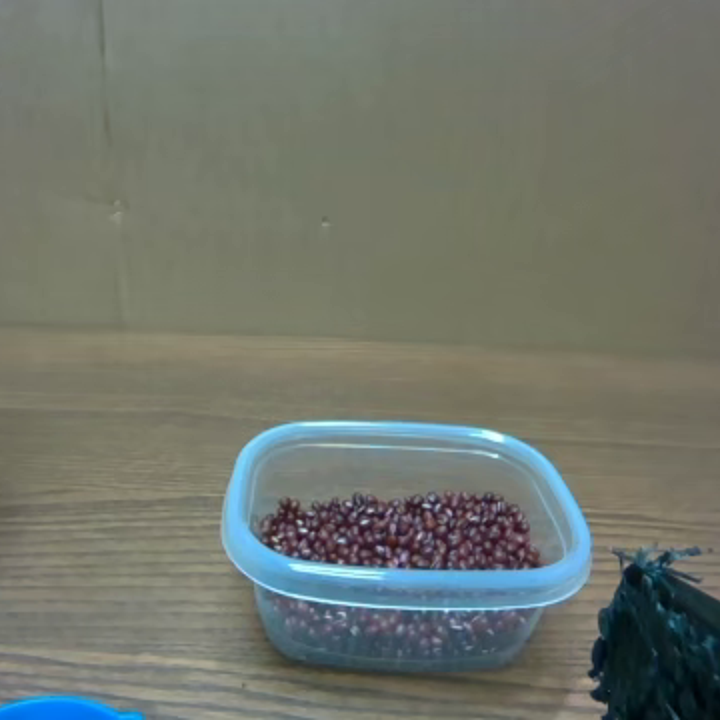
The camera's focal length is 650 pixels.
Input: Estimate how far from the lens the tub is.
Output: 25.0 cm
Input: Is the tub more than 7 cm wide, edge to edge?
Output: yep
